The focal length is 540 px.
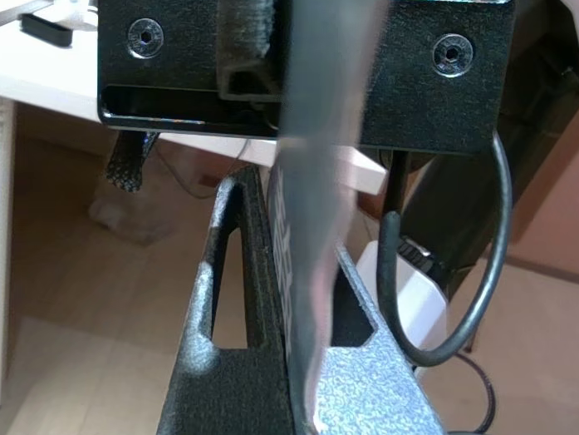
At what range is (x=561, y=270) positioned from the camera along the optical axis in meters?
2.35

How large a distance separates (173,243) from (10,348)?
2.048ft

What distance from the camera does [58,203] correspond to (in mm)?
1591

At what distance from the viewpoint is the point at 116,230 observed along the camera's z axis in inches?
61.95

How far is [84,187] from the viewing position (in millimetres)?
1703

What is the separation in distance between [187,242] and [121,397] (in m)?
0.63

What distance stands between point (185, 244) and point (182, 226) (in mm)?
88

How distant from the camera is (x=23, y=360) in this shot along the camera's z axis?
1.11 meters

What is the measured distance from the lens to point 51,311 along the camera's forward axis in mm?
1253

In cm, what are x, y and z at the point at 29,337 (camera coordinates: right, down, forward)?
(-59.6, 27.6, 116.7)

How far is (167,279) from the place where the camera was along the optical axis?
1.51 metres

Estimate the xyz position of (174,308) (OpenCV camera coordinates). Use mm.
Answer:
(-313, 246, 1432)

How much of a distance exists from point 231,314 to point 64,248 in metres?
0.50

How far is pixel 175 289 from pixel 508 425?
949 millimetres

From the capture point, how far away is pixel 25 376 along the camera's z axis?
3.568 ft

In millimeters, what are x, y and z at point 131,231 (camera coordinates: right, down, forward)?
(-471, 44, 1554)

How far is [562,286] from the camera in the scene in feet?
7.69
